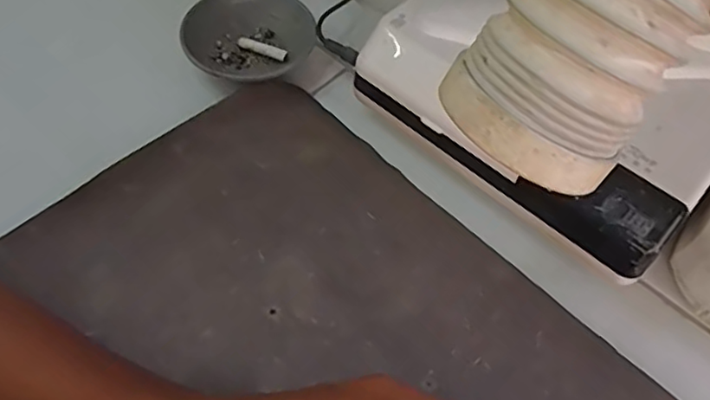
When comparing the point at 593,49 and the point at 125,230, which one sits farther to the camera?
the point at 125,230

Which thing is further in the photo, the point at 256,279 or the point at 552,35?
the point at 256,279

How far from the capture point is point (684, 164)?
1.001 ft

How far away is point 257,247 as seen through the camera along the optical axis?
34.3cm

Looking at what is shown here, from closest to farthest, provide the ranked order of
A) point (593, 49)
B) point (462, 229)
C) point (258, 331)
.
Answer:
point (593, 49) → point (258, 331) → point (462, 229)

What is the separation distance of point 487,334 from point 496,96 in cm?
17.0

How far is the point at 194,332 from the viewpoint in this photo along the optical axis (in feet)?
1.037

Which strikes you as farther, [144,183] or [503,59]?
[144,183]

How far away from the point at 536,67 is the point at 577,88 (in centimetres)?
1.3

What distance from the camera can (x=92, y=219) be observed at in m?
0.344

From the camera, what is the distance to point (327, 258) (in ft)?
1.129

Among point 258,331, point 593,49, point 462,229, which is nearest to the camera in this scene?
point 593,49

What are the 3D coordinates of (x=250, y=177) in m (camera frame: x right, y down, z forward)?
(-0.064, -0.015, 0.371)

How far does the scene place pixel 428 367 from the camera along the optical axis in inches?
12.33

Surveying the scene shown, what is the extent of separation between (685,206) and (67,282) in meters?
0.311

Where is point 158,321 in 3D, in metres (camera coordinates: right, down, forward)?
(-0.101, 0.061, 0.317)

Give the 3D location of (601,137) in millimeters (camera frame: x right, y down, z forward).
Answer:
(74, -19, 186)

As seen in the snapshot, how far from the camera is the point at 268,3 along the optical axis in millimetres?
423

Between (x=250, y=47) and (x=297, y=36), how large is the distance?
3.3cm

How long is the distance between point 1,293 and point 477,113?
21.9 centimetres

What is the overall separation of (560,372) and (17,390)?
0.243 m

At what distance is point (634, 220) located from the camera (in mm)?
300

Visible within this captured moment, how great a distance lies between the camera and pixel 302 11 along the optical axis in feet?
1.355
